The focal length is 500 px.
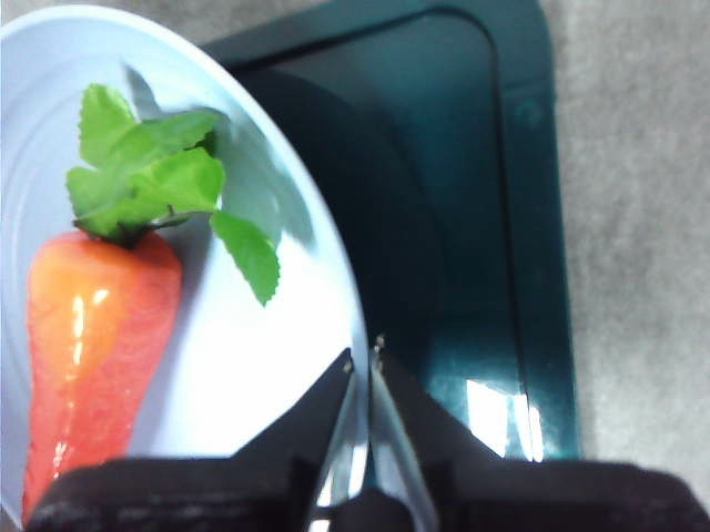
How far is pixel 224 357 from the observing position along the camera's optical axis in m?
0.172

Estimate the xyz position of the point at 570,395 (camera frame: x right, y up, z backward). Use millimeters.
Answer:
(52, -33, -126)

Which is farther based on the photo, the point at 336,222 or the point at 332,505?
the point at 336,222

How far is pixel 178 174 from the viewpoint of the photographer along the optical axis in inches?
5.04

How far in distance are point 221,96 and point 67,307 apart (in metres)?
0.072

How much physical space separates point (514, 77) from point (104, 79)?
0.127m

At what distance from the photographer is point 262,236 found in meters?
0.145

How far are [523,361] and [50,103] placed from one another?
0.568ft

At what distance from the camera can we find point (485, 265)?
13.4cm

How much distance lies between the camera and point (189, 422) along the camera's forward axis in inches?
7.21

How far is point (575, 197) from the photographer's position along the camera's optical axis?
0.415 feet

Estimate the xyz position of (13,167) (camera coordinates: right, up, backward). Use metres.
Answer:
(-0.129, 0.036, -0.185)

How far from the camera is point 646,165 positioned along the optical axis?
0.119 m

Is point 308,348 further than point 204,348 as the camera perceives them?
No

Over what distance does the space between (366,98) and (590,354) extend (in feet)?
0.302

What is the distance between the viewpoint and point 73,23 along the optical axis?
14.3 centimetres

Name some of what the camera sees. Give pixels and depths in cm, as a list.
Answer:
- carrot [95,343]: 14.3 cm
- plate [255,366]: 16.7 cm

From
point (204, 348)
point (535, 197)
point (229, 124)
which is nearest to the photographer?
point (535, 197)
